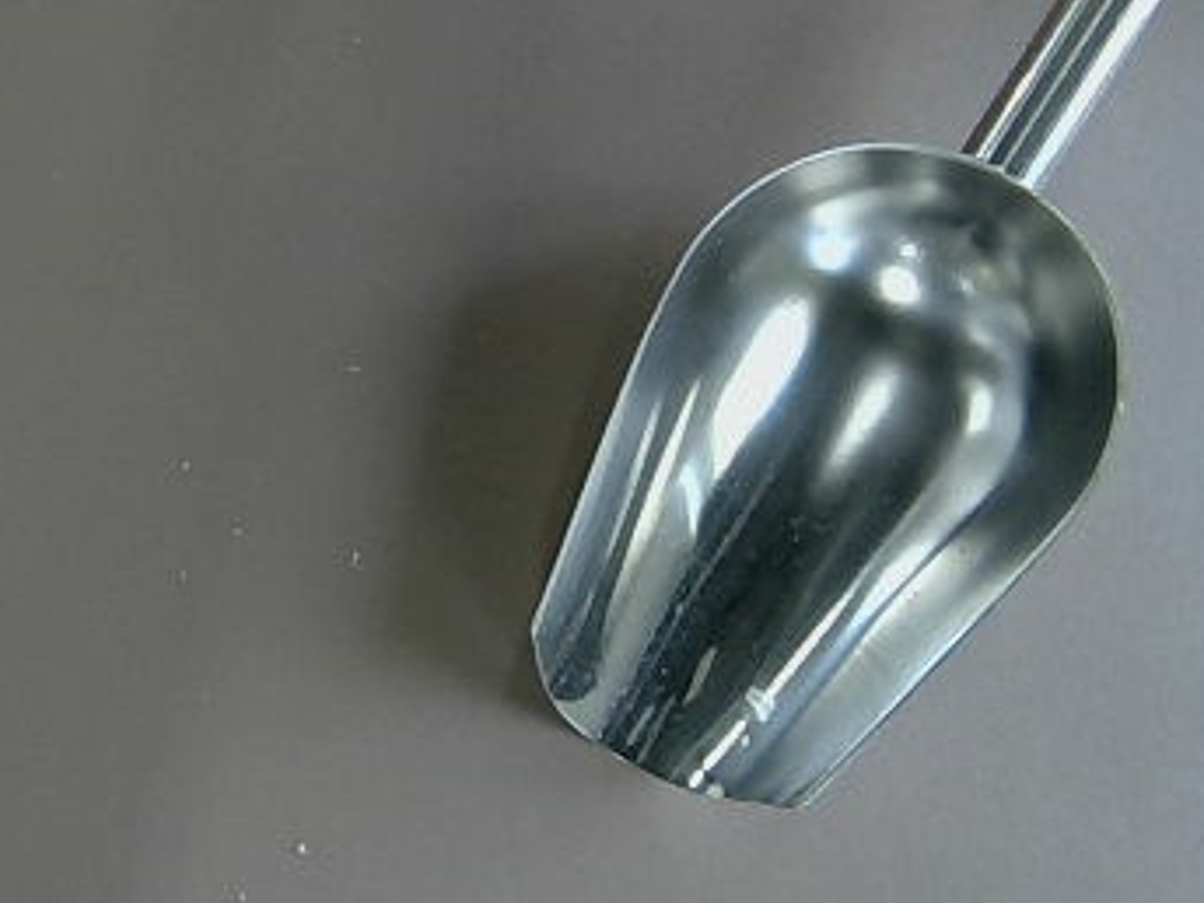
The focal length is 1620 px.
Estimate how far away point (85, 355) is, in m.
0.365
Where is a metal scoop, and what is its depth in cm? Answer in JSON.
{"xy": [862, 414], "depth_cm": 35.4}
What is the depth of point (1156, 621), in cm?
37.3
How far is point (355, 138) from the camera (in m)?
0.376
